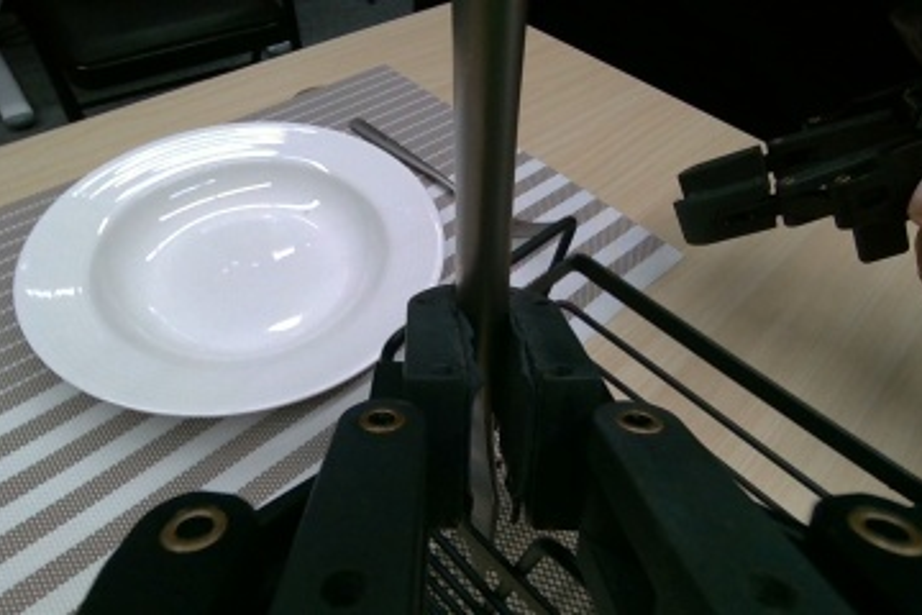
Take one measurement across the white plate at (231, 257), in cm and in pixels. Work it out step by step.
Actual size ≈ 20.3 cm
Opposite edges: (17, 305), (442, 234)
Apparent size = √((442 - 17)² + (305 - 234)²) = 431 px
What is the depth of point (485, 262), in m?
0.091
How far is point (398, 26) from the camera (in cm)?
53.5
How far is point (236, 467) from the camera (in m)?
0.246
